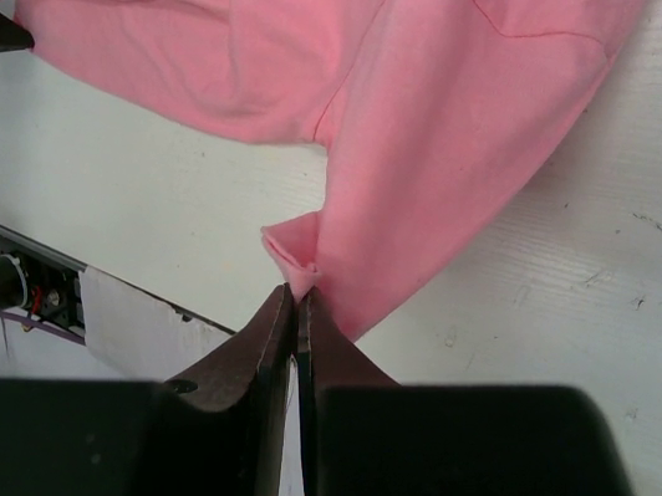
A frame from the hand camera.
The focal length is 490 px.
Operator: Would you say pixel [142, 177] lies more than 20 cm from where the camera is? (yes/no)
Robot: yes
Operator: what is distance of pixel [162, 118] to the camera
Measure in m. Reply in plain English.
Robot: In camera coordinates, pixel [162, 118] has a depth of 0.379 m.
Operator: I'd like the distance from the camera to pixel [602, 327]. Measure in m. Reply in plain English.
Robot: The depth of pixel [602, 327] is 0.233 m.
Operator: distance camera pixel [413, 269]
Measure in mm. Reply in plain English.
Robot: Along the camera's viewing axis, pixel [413, 269] is 214 mm out.
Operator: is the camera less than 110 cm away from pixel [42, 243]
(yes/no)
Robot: yes
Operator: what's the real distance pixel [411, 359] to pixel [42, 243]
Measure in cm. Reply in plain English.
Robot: As the crow flies, pixel [411, 359] to pixel [42, 243] is 45.4 cm.
